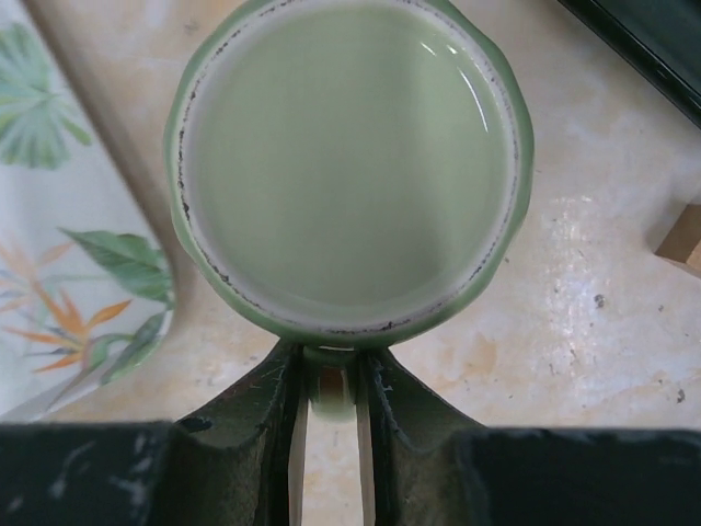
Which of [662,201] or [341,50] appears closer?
[341,50]

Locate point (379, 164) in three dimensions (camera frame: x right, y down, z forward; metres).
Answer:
(0.006, -0.020, 0.097)

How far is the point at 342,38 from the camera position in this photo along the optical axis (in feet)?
0.305

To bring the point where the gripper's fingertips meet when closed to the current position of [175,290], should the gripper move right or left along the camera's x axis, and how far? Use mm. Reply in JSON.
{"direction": "left", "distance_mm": 81}

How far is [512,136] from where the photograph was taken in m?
0.096

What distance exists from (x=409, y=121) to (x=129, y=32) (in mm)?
191

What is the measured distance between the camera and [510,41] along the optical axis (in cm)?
19.8

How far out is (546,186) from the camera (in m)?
0.206

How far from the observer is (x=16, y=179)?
0.239 metres

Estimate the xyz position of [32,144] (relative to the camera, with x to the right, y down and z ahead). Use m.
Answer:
(-0.159, -0.060, 0.234)

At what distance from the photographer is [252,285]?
10.3 centimetres

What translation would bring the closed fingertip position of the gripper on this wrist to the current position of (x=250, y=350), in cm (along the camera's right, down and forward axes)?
(-4.6, 2.3, 9.2)

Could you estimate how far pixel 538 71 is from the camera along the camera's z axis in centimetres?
19.9

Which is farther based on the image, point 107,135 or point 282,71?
point 107,135

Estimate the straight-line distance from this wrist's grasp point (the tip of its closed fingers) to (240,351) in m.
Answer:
0.109

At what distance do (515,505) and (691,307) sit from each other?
0.221 meters

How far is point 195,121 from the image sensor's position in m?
0.097

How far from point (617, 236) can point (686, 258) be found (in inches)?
1.13

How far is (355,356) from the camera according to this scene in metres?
0.113

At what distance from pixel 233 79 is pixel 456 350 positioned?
167 millimetres

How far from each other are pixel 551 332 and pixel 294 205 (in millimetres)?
162

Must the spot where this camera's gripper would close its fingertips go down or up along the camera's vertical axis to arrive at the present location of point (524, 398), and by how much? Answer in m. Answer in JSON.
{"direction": "down", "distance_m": 0.042}

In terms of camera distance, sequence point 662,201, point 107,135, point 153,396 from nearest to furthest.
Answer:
point 662,201 → point 107,135 → point 153,396

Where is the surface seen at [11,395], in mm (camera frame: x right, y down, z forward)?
(-192, 75, 263)

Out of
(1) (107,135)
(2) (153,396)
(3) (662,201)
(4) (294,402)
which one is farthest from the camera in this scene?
(2) (153,396)

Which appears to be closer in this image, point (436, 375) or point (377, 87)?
point (377, 87)

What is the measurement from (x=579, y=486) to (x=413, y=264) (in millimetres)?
70
